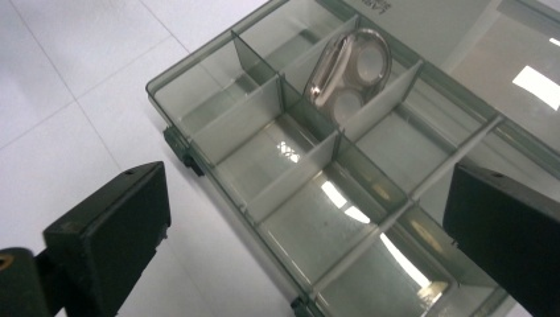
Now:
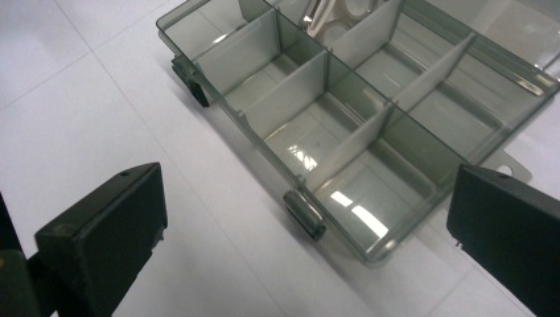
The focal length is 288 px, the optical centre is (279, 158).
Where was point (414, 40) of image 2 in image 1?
[428, 101]
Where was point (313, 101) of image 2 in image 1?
[320, 169]
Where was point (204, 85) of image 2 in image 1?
[199, 162]
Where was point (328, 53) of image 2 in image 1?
[340, 134]
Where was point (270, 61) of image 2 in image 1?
[272, 120]
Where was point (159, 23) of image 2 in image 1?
[148, 86]
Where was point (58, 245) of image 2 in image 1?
on the gripper
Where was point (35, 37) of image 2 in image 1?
[12, 81]
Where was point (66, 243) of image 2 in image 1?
on the gripper
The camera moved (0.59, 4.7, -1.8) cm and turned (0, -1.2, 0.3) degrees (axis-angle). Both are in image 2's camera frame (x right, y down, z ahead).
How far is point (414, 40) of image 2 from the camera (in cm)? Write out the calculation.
In image 1: (428, 101)
Lens distortion: small
With the camera's turn undone = (428, 101) rotated by (0, 1.2, -0.3) degrees = (435, 100)
Parallax in y = 100 - 40 = 60 px
Pixels from centre = 100 - 158 = -58 px
Depth = (focal length * move down - pixels from centre * move ahead) / parallax = (288 * 4.7 - (-58) * (-1.8)) / 60 = (1353.6 - 104.4) / 60 = 1249.2 / 60 = 20.8 cm
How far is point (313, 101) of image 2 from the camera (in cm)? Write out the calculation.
In image 1: (320, 169)
Lens distortion: small
With the camera's turn undone = (320, 169) rotated by (0, 1.2, -0.3) degrees = (326, 169)
Parallax in y = 169 - 101 = 68 px
Pixels from centre = 169 - 158 = 11 px
Depth = (focal length * move down - pixels from centre * move ahead) / parallax = (288 * 4.7 - 11 * (-1.8)) / 68 = (1353.6 - (-19.8)) / 68 = 1373.4 / 68 = 20.2 cm
